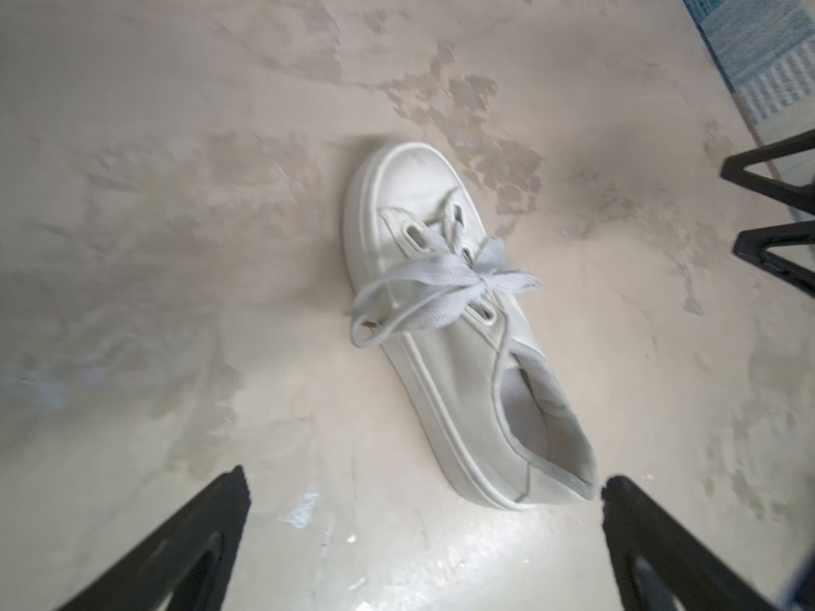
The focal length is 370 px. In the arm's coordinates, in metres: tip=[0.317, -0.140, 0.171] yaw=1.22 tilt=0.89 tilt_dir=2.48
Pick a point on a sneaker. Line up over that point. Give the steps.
Sneaker: pixel (436, 307)
Going straight down, the gripper lands at: (330, 461)
Gap right in the image ≈ 0.039 m
Gap up in the image ≈ 0.075 m
Image right, in the arm's axes = (cos(yaw), sin(yaw)) = (cos(1.22), sin(1.22)) = (0.344, 0.939)
Image up, in the arm's axes = (-sin(yaw), cos(yaw)) = (-0.939, 0.344)
Move = gap right × image right + gap up × image up = 0.039 × (0.344, 0.939) + 0.075 × (-0.939, 0.344) = (-0.057, 0.062) m
Target = tip + move = (0.317, -0.140) + (-0.057, 0.062) = (0.260, -0.078) m
Distance to move = √((-0.057)² + 0.062²) = 0.084 m
Lined up before moving (within 0.02 m)? 0.084 ≥ 0.02, so no
